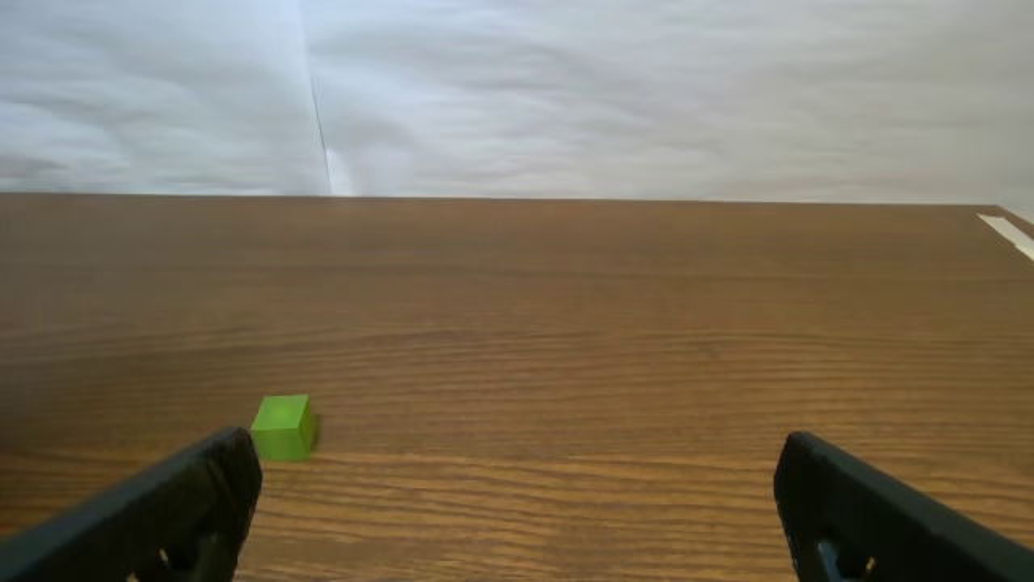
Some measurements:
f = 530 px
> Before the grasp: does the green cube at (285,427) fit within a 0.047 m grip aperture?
yes
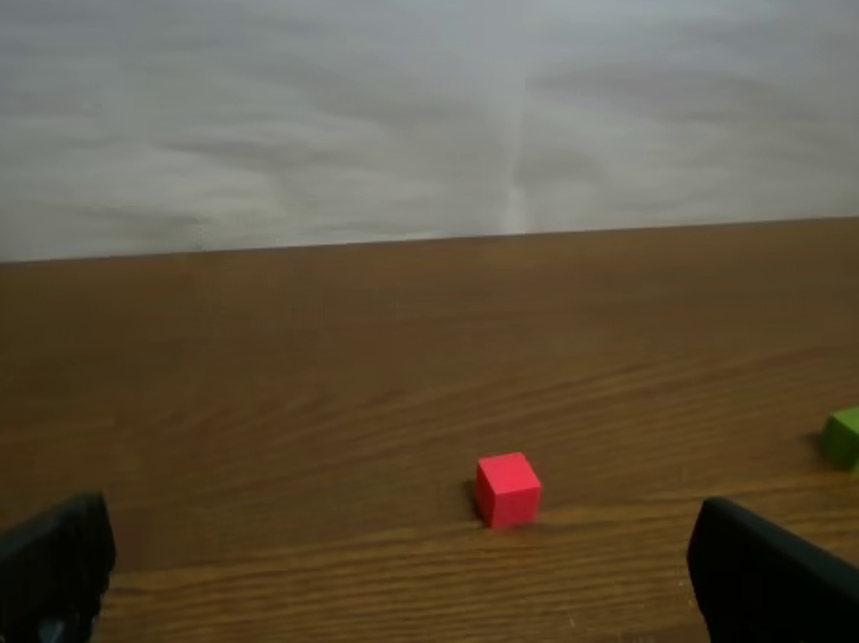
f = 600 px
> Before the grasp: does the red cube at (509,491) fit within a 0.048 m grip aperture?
yes
